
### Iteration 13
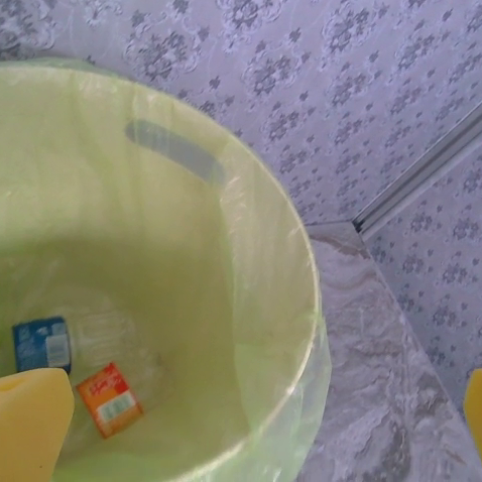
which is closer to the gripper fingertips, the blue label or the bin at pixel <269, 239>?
bin


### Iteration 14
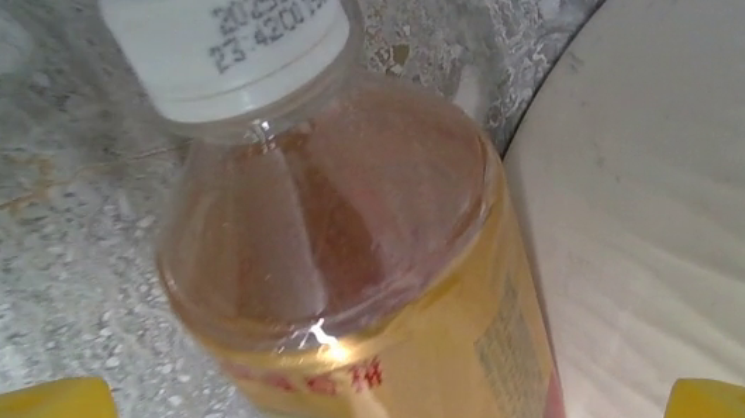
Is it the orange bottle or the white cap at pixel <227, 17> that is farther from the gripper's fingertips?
white cap

